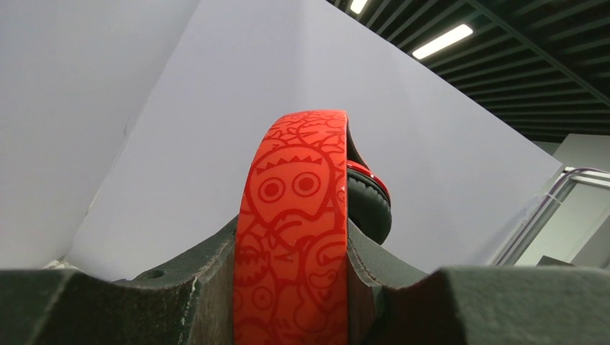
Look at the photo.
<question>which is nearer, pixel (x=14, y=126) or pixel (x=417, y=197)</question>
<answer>pixel (x=14, y=126)</answer>
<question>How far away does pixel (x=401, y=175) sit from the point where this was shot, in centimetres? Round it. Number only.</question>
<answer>81</answer>
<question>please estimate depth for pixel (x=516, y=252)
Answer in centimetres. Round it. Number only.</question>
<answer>83</answer>
